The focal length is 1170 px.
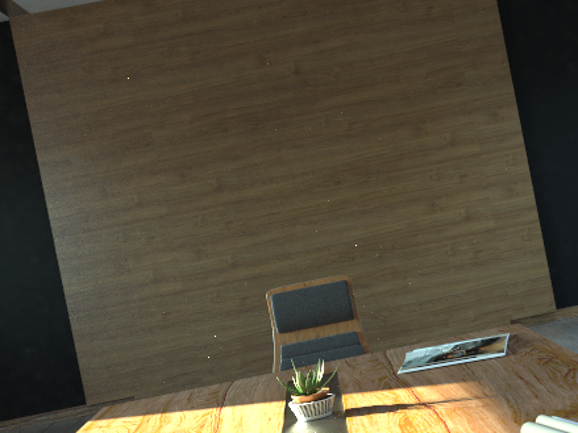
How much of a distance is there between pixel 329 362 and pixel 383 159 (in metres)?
6.04

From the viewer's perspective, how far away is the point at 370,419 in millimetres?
3413

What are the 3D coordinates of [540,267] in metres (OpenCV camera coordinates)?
(2.34, 0.48, 10.75)

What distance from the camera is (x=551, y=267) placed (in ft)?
35.6

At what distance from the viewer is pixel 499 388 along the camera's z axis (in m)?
3.47

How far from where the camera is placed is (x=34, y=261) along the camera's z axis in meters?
10.9

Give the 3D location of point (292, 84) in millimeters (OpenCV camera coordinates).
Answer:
(40, -1213, 10784)

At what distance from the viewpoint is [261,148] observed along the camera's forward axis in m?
10.8

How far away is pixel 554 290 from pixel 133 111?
14.0 feet

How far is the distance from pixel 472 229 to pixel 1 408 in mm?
4649

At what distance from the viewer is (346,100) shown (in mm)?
10778

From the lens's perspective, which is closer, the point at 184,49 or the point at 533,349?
the point at 533,349

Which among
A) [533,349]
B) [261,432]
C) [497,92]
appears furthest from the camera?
[497,92]

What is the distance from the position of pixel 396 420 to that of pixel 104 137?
788 centimetres

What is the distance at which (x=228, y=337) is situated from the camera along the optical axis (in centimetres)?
1080

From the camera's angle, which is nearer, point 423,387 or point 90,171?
point 423,387

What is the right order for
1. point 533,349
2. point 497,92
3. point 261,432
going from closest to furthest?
point 261,432 < point 533,349 < point 497,92

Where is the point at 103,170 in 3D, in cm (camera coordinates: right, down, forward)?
(-169, -42, 1081)

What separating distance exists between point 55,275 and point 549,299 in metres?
4.58

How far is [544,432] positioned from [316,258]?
26.9 feet

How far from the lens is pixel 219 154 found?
10794 mm

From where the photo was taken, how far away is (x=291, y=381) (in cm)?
458

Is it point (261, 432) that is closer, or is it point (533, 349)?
point (261, 432)
